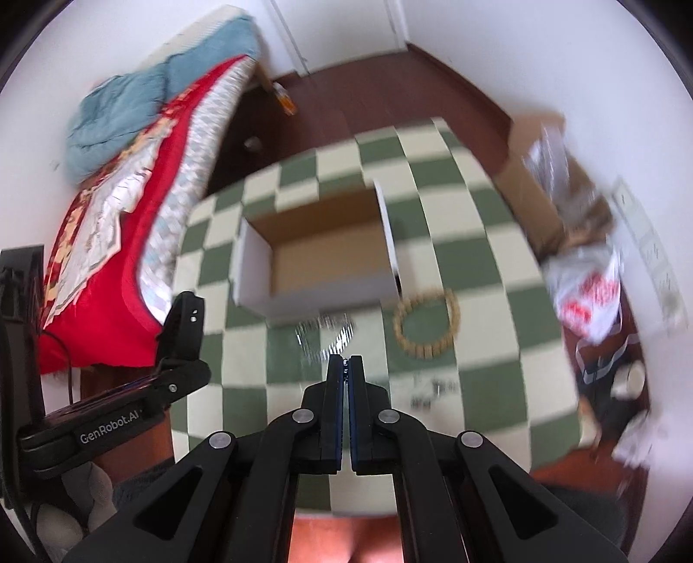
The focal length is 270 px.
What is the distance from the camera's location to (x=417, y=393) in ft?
0.838

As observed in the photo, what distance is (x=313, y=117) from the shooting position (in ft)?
4.072

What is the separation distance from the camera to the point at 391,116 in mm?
1072

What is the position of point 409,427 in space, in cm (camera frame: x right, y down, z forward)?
(1.9, 3.9, 7.0)

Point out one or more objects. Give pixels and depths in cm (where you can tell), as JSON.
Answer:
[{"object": "wooden bead bracelet", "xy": [427, 318]}, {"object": "cardboard carton", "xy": [550, 173], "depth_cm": 57.9}, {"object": "chunky silver chain bracelet", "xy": [325, 331]}, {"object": "red cover", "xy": [148, 205], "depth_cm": 50.1}, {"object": "plastic bag", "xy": [589, 290]}]

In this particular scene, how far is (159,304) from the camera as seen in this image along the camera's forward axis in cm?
43.2

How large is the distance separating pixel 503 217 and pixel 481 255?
0.071m

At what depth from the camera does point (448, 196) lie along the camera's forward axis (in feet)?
1.078

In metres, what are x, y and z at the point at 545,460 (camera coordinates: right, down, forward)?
(0.217, 0.179, 0.183)

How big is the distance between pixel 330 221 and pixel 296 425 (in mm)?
294

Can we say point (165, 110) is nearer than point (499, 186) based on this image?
No

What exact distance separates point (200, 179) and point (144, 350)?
482 mm

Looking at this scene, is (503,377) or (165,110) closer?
(503,377)

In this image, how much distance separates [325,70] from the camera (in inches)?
60.24

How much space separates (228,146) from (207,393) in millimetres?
1593

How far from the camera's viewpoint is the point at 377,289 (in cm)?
27.3

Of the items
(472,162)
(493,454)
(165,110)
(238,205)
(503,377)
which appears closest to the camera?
(493,454)

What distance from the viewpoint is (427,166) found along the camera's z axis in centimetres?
35.7
